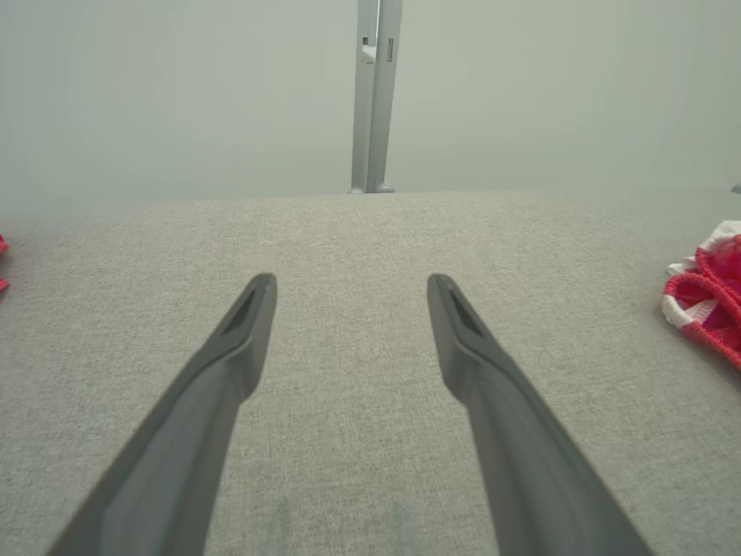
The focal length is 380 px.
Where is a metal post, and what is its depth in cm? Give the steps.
Location: (366, 93)
Opposite edges: (355, 95), (393, 97)
Apparent size = sqrt((393 - 355)^2 + (97 - 95)^2) = 38 px
Physical size: about 7.0 cm
Depth = focal length * physical size / apparent size = 380 * 7.0 / 38 = 70.0 cm
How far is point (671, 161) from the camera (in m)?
0.837
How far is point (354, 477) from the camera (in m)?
0.165
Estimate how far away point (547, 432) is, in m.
0.062
